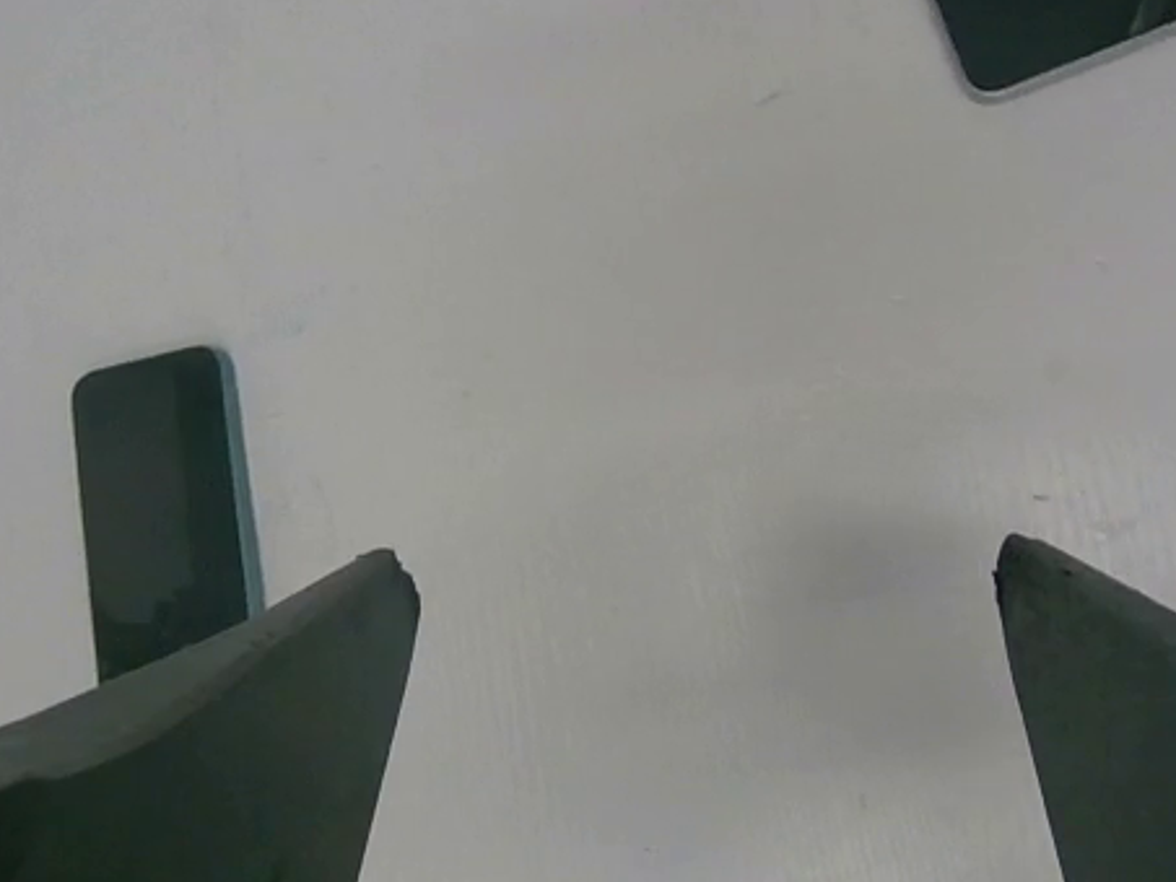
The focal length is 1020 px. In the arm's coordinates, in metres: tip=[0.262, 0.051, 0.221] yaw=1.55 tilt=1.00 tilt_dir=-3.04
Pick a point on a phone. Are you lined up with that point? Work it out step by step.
Phone: pixel (159, 442)
Where the gripper would land if it went straight down: (822, 557)
Error right in the image: about -0.260 m
Error up in the image: about 0.045 m
Image right, in the arm's axes = (cos(yaw), sin(yaw)) = (cos(1.55), sin(1.55)) = (0.021, 1.000)
Image up, in the arm's axes = (-sin(yaw), cos(yaw)) = (-1.000, 0.021)
Move = error right * image right + error up * image up = -0.260 * (0.021, 1.000) + 0.045 * (-1.000, 0.021) = (-0.050, -0.259) m
Target = tip + move = (0.262, 0.051) + (-0.050, -0.259) = (0.212, -0.208) m
Length of the move = sqrt((-0.050)^2 + (-0.259)^2) = 0.264 m
Lined up (within 0.02 m)? 0.264 >= 0.02, so no
